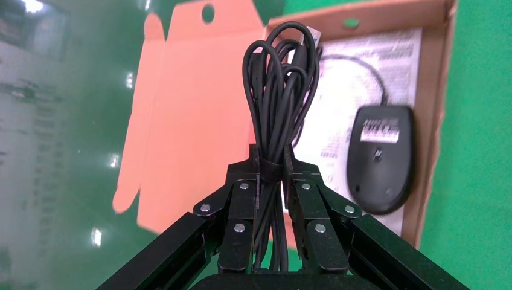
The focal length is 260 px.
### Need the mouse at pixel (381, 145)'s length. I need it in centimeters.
Estimated 10.0 centimeters.

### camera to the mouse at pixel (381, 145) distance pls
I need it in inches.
The depth is 9.5 inches.

